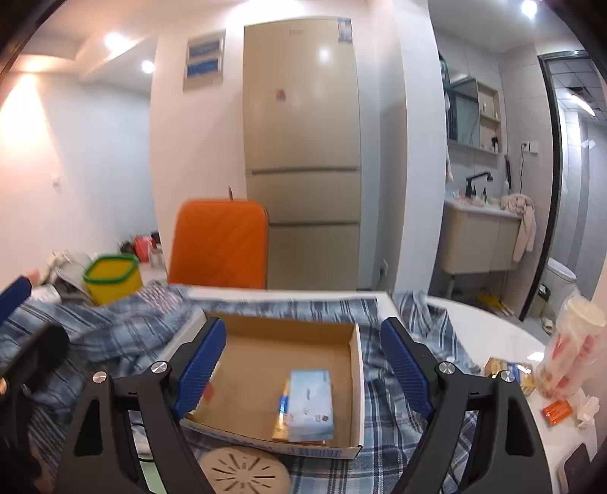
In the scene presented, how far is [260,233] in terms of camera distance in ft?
1.612

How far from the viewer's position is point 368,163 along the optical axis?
4.697ft

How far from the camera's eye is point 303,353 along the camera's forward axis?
0.310 meters

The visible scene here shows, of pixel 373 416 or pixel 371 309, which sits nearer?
pixel 373 416

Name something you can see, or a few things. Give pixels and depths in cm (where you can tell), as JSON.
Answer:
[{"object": "shallow cardboard box", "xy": [355, 380]}, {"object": "light-blue tissue pack", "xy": [310, 405], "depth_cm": 18.6}, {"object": "blue plaid shirt", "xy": [114, 323], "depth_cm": 27.1}, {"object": "plastic cup", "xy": [573, 342]}]

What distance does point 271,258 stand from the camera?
1127 millimetres

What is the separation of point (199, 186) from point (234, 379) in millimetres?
1529

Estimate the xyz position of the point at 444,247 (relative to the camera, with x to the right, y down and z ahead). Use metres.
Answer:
(0.858, -0.054, 1.240)

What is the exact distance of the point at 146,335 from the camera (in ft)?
0.992

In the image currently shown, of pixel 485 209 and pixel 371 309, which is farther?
pixel 485 209

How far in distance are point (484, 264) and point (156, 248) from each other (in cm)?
302.8

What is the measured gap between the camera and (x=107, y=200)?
6.694ft

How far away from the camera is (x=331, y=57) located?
75.5 centimetres

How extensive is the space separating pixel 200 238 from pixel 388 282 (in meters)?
1.132

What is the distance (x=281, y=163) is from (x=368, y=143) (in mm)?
763

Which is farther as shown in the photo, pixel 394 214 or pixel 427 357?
pixel 394 214

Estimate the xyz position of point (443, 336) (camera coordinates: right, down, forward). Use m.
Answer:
(0.219, 0.125, 0.303)

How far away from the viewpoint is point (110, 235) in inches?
86.17
